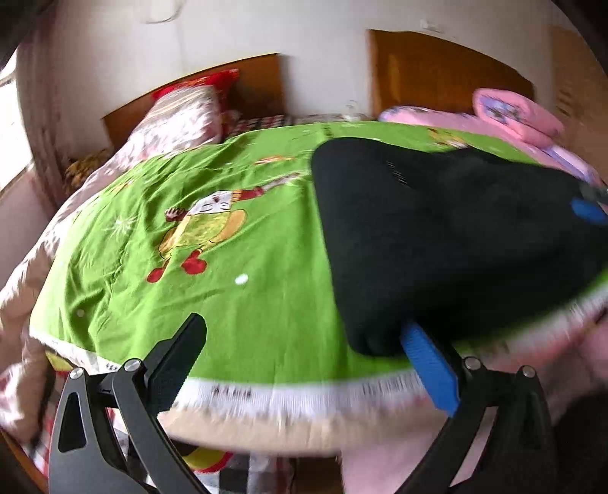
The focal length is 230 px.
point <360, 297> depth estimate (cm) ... 11.0
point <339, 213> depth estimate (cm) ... 15.6
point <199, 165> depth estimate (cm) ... 34.2
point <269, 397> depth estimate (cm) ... 11.1
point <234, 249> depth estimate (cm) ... 20.4
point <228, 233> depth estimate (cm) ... 22.2
